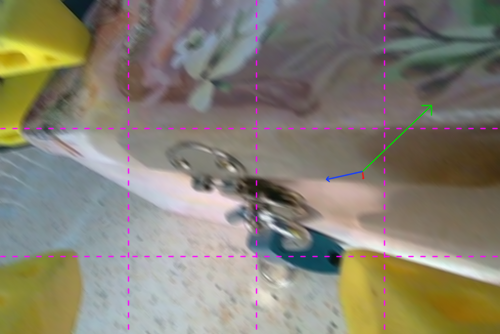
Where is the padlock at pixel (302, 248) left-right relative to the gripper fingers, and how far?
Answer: The left-right offset of the padlock at pixel (302, 248) with respect to the end effector is 1.0 in to the right.
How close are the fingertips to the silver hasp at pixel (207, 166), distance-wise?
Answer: From the fingertips, the distance to the silver hasp at pixel (207, 166) comes to 0.9 in.
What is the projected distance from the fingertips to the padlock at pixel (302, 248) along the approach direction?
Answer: The along-axis distance from the fingertips to the padlock at pixel (302, 248) works out to 0.7 in.
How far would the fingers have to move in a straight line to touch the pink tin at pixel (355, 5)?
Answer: Straight-line range from the fingertips to the pink tin at pixel (355, 5): 2.5 in.
